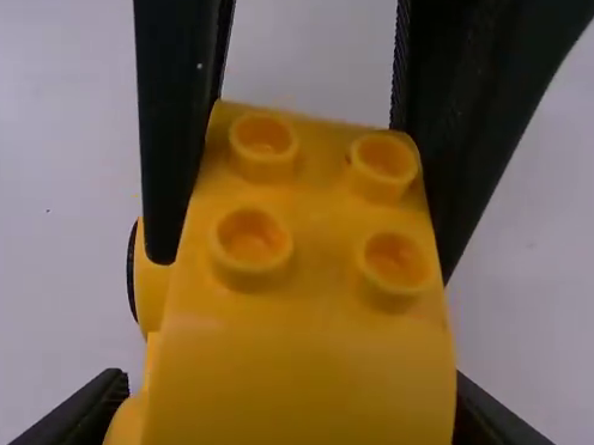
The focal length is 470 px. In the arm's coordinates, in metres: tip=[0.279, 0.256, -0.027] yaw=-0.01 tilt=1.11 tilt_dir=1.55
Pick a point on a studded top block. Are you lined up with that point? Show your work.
Studded top block: at (302, 290)
Where the gripper would land, going straight down: (276, 393)
Offset right in the image ≈ 0.003 m
Offset up in the image ≈ -0.005 m (measured parallel to the ground, though from here the point appears above the landing spot)
Image right, in the arm's axes = (cos(yaw), sin(yaw)) = (cos(-0.01), sin(-0.01)) = (1.000, -0.010)
Image up, in the arm's axes = (-sin(yaw), cos(yaw)) = (0.010, 1.000)
Move = offset right × image right + offset up × image up = 0.003 × (1.000, -0.010) + (-0.005) × (0.010, 1.000) = (0.003, -0.005) m
New position = tip + move = (0.279, 0.256) + (0.003, -0.005) = (0.282, 0.251) m
Length of the move = √(0.003² + (-0.005)²) = 0.006 m
Lined up (within 0.02 m)? 0.006 < 0.02, so yes
